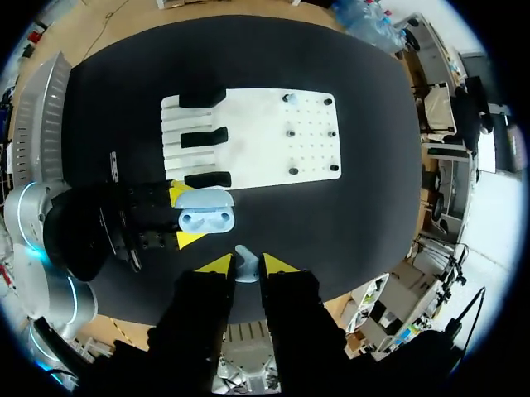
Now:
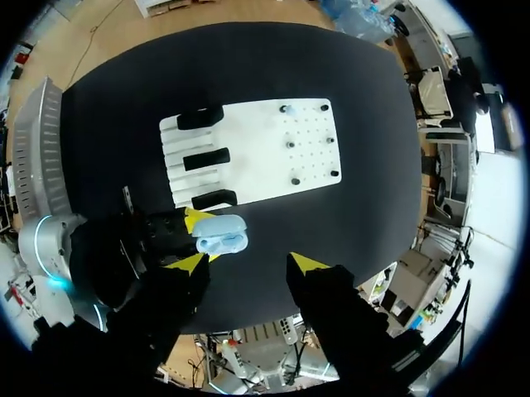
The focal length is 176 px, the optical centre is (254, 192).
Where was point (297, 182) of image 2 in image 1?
[295, 172]
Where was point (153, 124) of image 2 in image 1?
[155, 102]
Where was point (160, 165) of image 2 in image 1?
[156, 142]
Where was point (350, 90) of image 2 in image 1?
[355, 89]
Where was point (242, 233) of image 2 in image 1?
[228, 211]
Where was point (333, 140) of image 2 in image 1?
[334, 134]
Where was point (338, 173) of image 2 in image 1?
[338, 168]
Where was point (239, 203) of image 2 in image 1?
[234, 187]
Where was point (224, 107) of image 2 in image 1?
[228, 90]
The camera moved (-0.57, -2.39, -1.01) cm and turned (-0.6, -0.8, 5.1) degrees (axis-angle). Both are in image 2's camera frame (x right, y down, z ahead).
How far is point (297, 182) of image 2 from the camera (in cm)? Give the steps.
Match in image 1: (295, 172)
Lens distortion: small
With the camera's turn undone = (295, 172) rotated by (0.6, 0.8, -5.1) degrees = (296, 166)
Disparity in y = 166 - 182 = -16 px
Pixels from centre = 166 - 192 = -26 px
Depth = (focal length × move down - pixels from centre × move ahead) / disparity = (176 × (-2.39) - (-26) × (-1.01)) / (-16) = (-420.64 - 26.26) / (-16) = -446.9 / (-16) = 27.9 cm
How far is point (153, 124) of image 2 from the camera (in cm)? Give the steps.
Match in image 1: (155, 102)
Lens distortion: too large to triangulate
Depth by eye ≈ 23.1 cm
